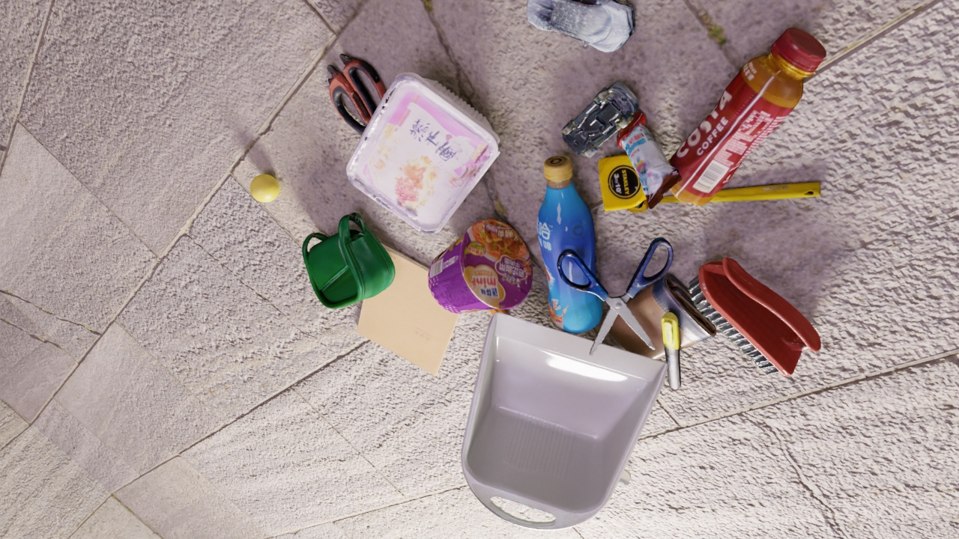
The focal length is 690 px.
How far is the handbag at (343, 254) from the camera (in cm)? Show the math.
Opposite edges: (341, 218), (380, 293)
Actual size across the view ≈ 12.0 cm
Size in the image = √((380 - 341)² + (293 - 218)²) = 85 px
Distance from the camera = focal length × actual size / size in the image = 690 × 12.0 / 85 = 97.4 cm
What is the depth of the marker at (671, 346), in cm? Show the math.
Opposite edges: (669, 312), (675, 390)
Actual size across the view ≈ 9.2 cm
Size in the image = √((675 - 669)² + (390 - 312)²) = 78 px
Distance from the camera = focal length × actual size / size in the image = 690 × 9.2 / 78 = 81.4 cm
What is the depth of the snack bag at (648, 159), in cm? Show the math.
Opposite edges: (622, 128), (662, 198)
Actual size across the view ≈ 7.9 cm
Size in the image = √((662 - 622)² + (198 - 128)²) = 81 px
Distance from the camera = focal length × actual size / size in the image = 690 × 7.9 / 81 = 67.3 cm
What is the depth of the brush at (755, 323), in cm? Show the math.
Opposite edges: (699, 268), (800, 356)
Actual size across the view ≈ 14.3 cm
Size in the image = √((800 - 699)² + (356 - 268)²) = 134 px
Distance from the camera = focal length × actual size / size in the image = 690 × 14.3 / 134 = 73.6 cm
